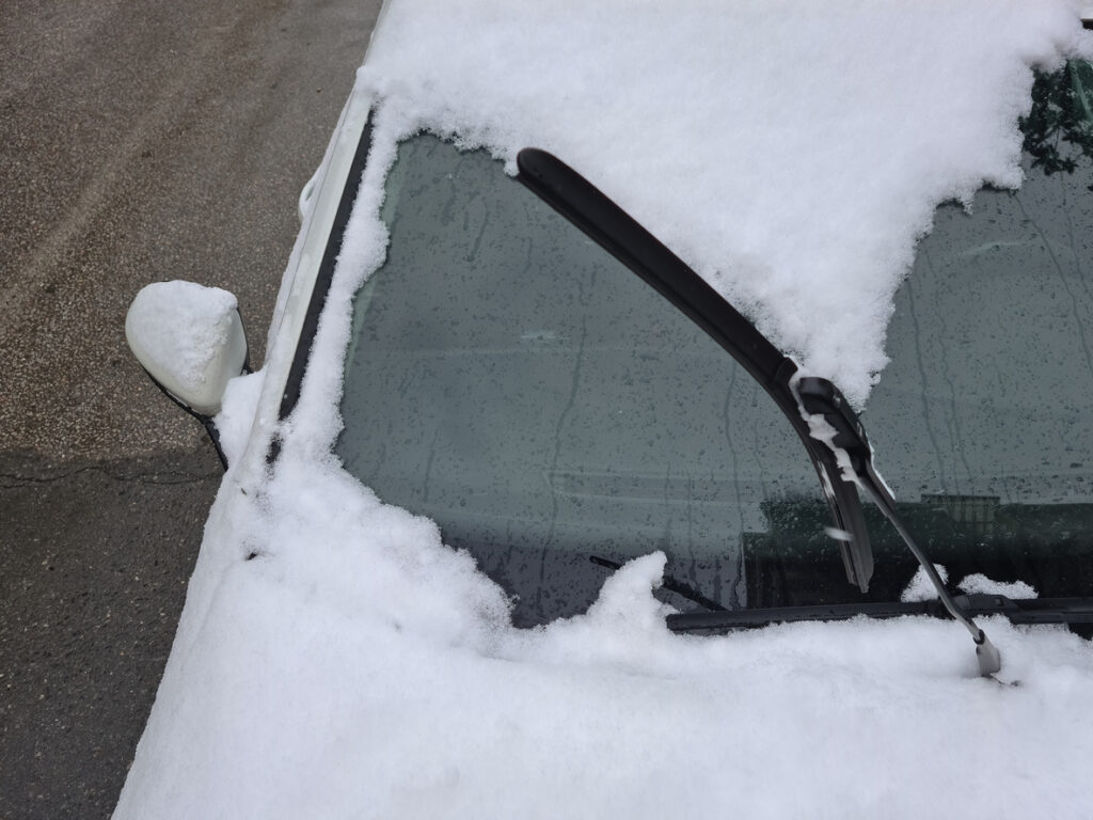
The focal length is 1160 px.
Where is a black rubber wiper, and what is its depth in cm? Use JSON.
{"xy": [707, 318], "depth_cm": 108.6}
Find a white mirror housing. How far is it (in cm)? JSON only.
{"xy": [188, 342], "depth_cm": 159.4}
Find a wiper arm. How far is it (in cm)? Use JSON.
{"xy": [860, 468], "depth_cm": 116.7}
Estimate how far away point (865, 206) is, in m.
1.56
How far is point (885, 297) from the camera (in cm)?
151.3
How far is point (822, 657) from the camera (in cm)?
134.8
